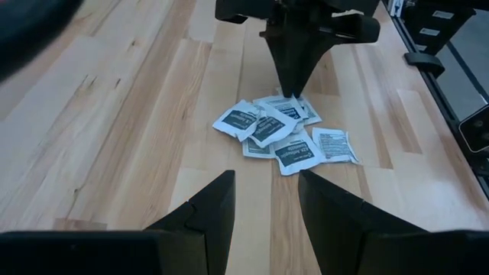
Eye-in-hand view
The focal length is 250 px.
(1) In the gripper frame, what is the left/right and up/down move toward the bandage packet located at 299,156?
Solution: right 4.4 centimetres, down 4.7 centimetres
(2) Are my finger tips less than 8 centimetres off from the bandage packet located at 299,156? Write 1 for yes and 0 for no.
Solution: 0
